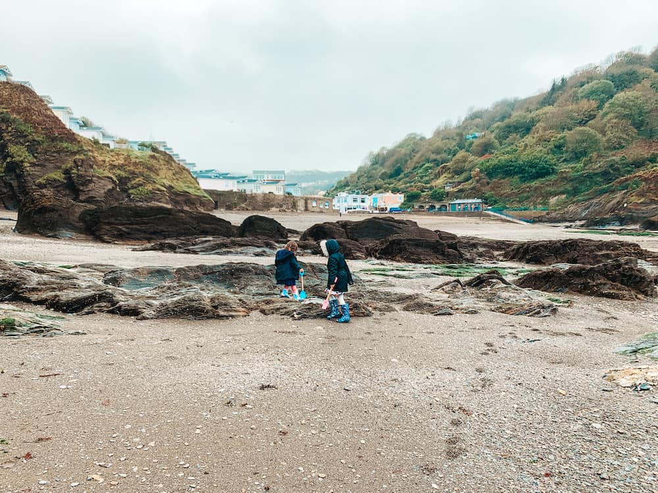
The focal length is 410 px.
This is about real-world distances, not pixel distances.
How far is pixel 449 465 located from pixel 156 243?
17688mm

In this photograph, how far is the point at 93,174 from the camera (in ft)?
104

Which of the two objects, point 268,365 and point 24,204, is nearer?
point 268,365

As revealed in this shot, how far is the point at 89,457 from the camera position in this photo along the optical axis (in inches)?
104

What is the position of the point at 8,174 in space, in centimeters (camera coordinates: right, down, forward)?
(-2338, -525, 2973)

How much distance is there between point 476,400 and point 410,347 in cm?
172

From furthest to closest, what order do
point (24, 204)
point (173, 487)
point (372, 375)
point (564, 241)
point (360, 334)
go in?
point (24, 204), point (564, 241), point (360, 334), point (372, 375), point (173, 487)

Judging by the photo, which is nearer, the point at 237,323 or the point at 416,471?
the point at 416,471

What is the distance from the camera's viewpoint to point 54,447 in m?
2.73

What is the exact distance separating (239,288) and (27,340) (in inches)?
194

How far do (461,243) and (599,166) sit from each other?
60451 millimetres

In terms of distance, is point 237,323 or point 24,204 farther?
point 24,204

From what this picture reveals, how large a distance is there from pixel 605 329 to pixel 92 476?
7.32 meters

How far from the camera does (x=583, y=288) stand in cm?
1001

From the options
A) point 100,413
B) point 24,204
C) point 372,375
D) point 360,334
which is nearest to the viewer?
point 100,413

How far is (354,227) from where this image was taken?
75.9 feet

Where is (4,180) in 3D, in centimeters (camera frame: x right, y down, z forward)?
(-2352, -479, 2955)

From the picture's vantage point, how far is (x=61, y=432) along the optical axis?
2916 mm

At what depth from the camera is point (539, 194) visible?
233ft

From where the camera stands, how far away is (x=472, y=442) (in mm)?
3070

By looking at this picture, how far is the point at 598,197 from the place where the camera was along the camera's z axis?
52344 mm

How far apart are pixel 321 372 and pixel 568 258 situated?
14.3m

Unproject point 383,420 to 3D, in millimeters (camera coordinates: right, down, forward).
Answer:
(453, 1454, 3408)
